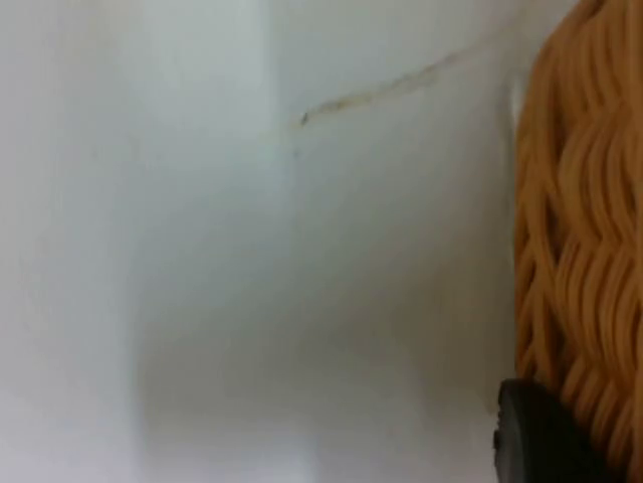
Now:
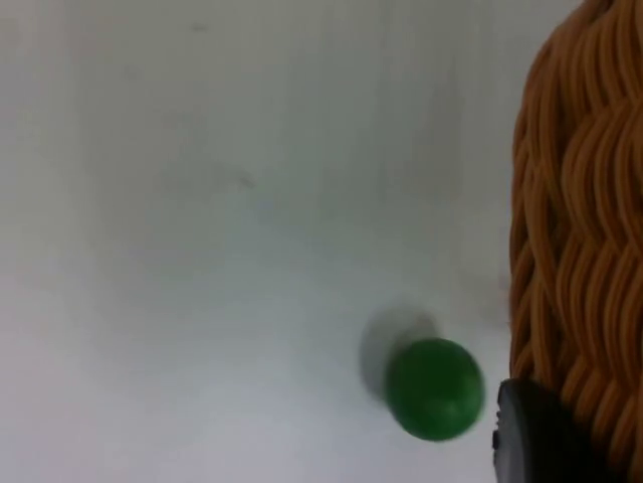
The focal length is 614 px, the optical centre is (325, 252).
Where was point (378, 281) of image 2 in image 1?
out of view
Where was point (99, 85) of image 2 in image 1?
out of view
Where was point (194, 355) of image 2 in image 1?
out of view
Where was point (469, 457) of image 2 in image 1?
out of view
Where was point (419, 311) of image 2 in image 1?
out of view
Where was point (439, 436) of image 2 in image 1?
out of view
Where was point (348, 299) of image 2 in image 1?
out of view
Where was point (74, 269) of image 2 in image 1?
out of view
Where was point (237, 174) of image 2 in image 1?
out of view
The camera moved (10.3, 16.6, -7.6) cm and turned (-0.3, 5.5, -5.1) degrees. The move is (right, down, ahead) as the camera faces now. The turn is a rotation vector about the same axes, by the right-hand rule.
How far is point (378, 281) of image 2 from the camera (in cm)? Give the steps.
Match in image 1: out of view, so can't triangulate
Estimated depth ≈ 27.3 cm
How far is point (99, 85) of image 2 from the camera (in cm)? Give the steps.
Match in image 1: out of view, so can't triangulate
Estimated depth ≈ 22.0 cm
